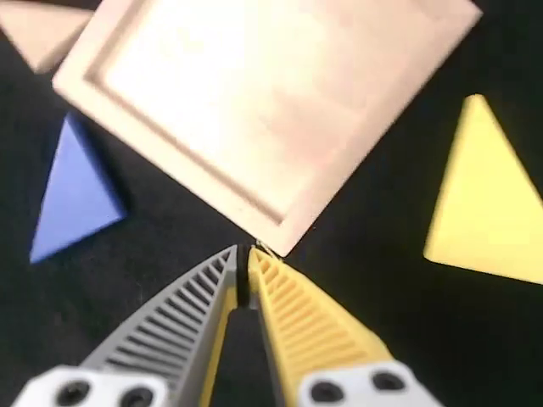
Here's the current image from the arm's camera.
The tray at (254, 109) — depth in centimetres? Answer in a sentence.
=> The tray at (254, 109) has a depth from the camera of 16 cm.
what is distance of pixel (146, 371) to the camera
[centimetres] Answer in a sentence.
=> Looking through the camera, pixel (146, 371) is about 8 cm away.
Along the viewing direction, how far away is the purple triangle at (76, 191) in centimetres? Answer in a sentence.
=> From where the picture was taken, the purple triangle at (76, 191) is about 17 cm away.
